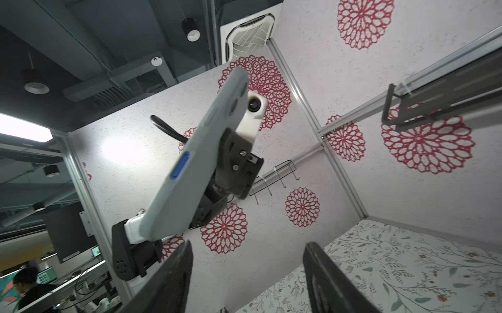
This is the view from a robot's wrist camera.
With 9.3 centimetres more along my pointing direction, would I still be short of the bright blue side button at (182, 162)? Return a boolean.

false

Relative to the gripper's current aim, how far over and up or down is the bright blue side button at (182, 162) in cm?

4.8 to the left, 2.4 up

